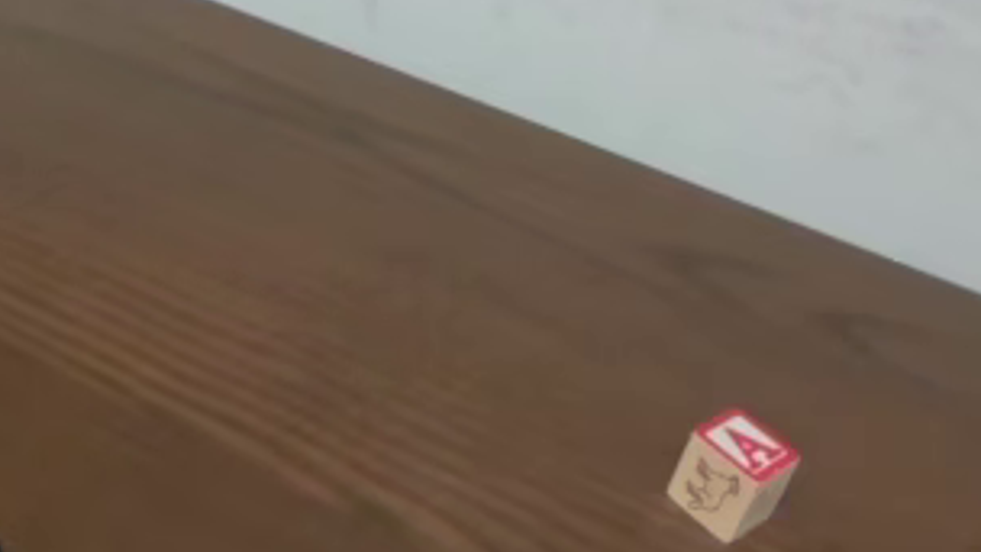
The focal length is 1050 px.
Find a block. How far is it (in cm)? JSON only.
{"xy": [734, 469], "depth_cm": 36.3}
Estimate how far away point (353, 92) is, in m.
0.620
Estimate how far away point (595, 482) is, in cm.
38.0
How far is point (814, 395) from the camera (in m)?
0.466
